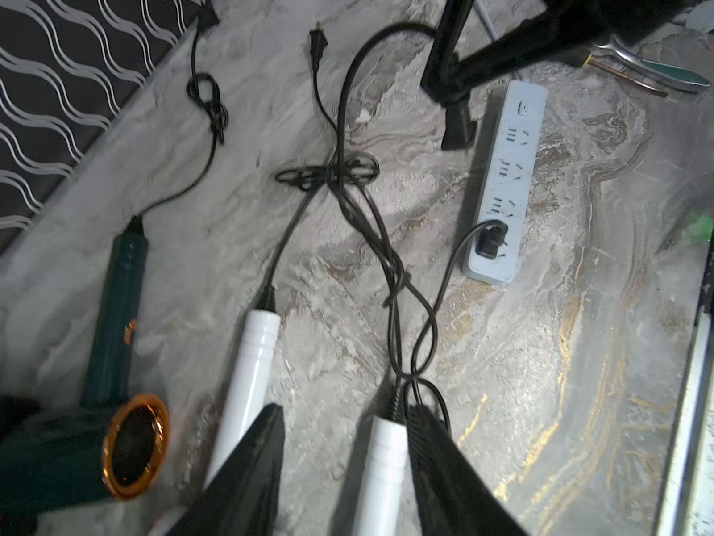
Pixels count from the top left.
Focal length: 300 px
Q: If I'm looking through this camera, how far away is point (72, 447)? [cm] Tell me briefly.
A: Around 23.5 centimetres.
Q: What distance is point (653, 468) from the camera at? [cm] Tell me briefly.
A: About 27.6 centimetres.
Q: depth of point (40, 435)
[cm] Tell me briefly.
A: Point (40, 435) sits about 24.0 centimetres away.
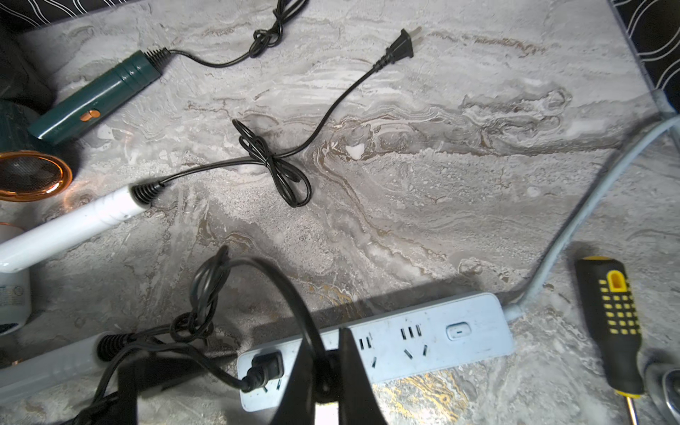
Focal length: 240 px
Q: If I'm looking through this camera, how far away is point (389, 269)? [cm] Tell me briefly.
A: Around 23.8 centimetres.
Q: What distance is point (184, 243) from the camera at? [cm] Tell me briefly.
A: About 28.0 centimetres.
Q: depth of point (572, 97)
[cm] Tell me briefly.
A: Point (572, 97) sits about 24.8 centimetres away.
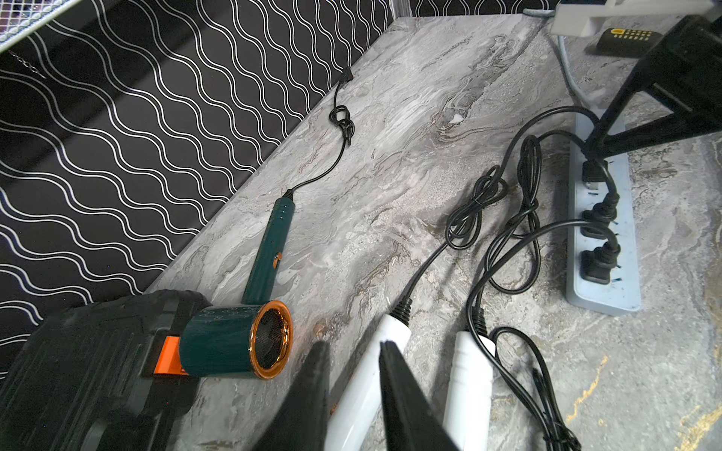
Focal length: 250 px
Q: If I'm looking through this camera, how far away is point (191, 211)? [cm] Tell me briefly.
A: Around 48.9 centimetres.
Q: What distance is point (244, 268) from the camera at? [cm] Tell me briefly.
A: About 39.9 centimetres.
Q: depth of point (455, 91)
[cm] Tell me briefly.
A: Point (455, 91) sits about 44.9 centimetres away.
